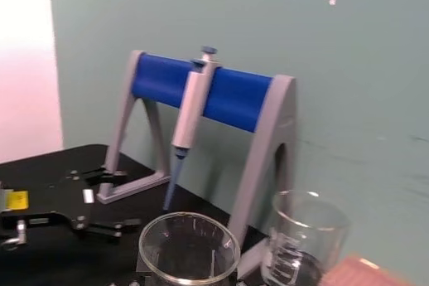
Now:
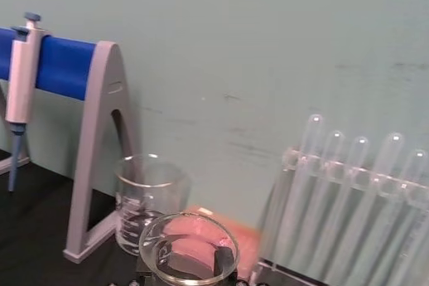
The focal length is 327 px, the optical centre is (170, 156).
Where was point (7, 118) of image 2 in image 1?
[174, 143]
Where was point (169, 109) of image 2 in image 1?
[334, 145]
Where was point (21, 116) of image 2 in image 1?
[188, 142]
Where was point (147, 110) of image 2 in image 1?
[307, 145]
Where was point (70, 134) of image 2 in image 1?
[216, 160]
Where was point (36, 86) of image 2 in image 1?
[203, 114]
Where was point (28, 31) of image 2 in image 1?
[204, 64]
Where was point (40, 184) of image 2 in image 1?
[181, 204]
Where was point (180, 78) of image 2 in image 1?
[354, 114]
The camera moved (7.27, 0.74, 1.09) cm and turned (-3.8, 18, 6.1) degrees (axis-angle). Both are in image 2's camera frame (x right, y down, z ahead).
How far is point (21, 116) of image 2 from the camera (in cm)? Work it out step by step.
In image 1: (188, 142)
Lens distortion: small
With the camera's turn undone = (188, 142) rotated by (3.8, -18, -6.1) degrees = (80, 123)
Shift in x = 80 - 21 = 59 px
Pixels from centre = 80 - 170 = -90 px
Depth = (focal length * move right - pixels from centre * move ahead) / shift = (327 * 7.27 - (-90) * 1.09) / 59 = (2377.29 - (-98.1)) / 59 = 2475.39 / 59 = 42.0 cm
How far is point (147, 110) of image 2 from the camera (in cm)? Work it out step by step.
In image 1: (307, 145)
Lens distortion: small
With the camera's turn undone = (307, 145) rotated by (3.8, -18, -6.1) degrees = (195, 116)
Shift in x = 195 - 147 = 48 px
Pixels from centre = 195 - 170 = 25 px
Depth = (focal length * move right - pixels from centre * move ahead) / shift = (327 * 7.27 - 25 * 1.09) / 48 = (2377.29 - 27.25) / 48 = 2350.04 / 48 = 49.0 cm
